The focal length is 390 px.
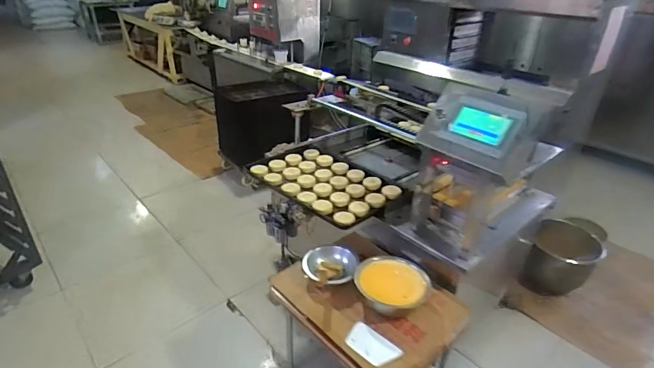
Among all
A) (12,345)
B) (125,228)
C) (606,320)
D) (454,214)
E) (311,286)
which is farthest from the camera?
(125,228)

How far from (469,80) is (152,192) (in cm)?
220.4

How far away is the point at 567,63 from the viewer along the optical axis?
2.012 metres

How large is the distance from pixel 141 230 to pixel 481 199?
198.0cm

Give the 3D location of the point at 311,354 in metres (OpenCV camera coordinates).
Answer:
(-0.065, 0.712, 1.634)

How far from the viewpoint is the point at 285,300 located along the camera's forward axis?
1.279 meters

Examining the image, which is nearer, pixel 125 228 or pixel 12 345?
pixel 12 345

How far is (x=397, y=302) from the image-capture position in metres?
1.168

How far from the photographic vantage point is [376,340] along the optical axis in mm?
1114

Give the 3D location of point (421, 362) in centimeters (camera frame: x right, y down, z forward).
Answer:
(25.8, 48.9, 107.0)

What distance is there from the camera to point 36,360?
164.8 centimetres

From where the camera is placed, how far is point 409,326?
117.5 centimetres

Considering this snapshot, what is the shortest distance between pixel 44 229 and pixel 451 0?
111.21 inches

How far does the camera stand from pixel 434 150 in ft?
4.069

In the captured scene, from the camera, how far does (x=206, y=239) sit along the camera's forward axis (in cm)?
232.1

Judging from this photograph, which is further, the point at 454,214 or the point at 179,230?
the point at 179,230

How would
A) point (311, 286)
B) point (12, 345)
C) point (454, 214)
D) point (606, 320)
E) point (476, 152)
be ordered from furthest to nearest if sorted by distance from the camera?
point (606, 320)
point (12, 345)
point (454, 214)
point (311, 286)
point (476, 152)

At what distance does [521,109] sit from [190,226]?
6.455 feet

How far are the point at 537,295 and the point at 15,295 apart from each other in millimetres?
2530

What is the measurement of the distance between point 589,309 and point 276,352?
1.533 m

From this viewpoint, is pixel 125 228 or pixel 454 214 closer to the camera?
pixel 454 214

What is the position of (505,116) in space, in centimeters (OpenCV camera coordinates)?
(51.8, -19.7, 113.7)

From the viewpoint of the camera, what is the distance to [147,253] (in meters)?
2.230
